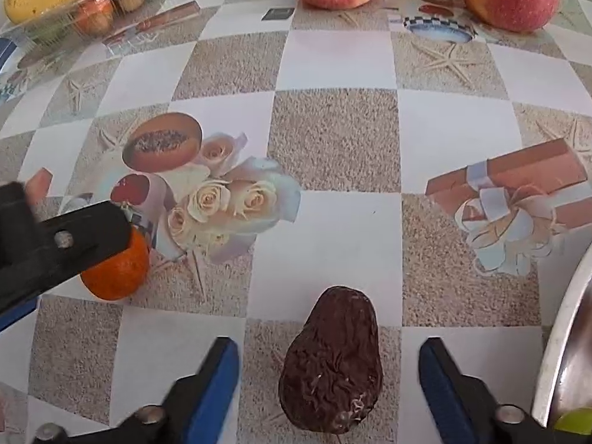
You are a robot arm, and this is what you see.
To pick up the dark wrinkled avocado at (331, 374), how wide is it across?
[A] 2.1cm
[B] 3.3cm
-> B
What depth would a depth sensor at the camera report for the orange at (119, 275)?
[A] 26.0cm
[B] 14.0cm
-> B
What is the distance between the camera and the dark wrinkled avocado at (331, 374)?
[A] 5.6cm
[B] 11.3cm
[C] 1.3cm
[D] 2.7cm
-> B
Can you estimate how far the orange at (119, 275) is from the dark wrinkled avocado at (331, 374)?
[A] 5.5cm
[B] 10.0cm
[C] 3.0cm
-> B
